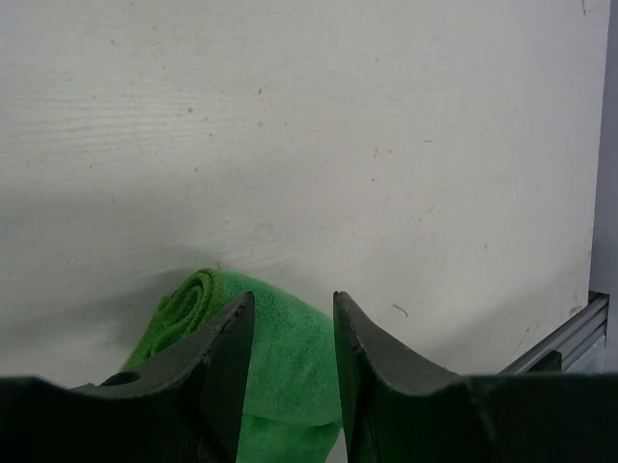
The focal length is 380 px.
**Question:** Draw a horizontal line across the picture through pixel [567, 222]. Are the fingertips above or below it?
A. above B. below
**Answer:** B

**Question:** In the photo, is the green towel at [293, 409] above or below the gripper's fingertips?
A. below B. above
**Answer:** A

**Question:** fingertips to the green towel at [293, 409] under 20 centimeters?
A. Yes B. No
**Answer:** A

